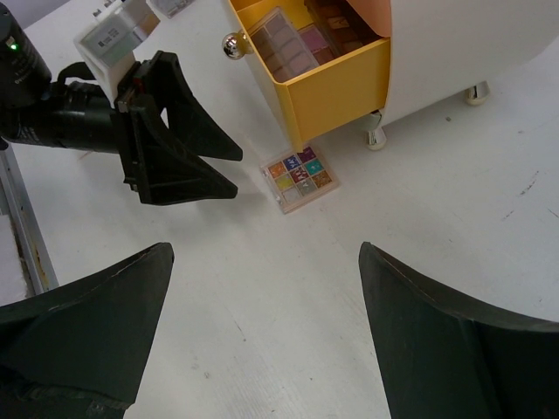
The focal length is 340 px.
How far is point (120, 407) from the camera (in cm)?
10.4
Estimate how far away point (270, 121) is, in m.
0.44
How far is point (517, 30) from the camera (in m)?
0.27
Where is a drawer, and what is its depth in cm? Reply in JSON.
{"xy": [344, 89], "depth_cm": 25.5}
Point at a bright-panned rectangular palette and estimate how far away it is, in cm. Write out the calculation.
Position in the image: (300, 178)
Edges: (272, 191), (326, 162)
Size in pixels = √((326 − 272)² + (191 − 162)²) = 61 px
Physical size ≈ 7.0 cm
Depth = focal length × physical size ÷ size in pixels = 340 × 7.0 ÷ 61 = 39.0 cm
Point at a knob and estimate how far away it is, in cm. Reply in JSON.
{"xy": [236, 44], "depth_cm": 30.3}
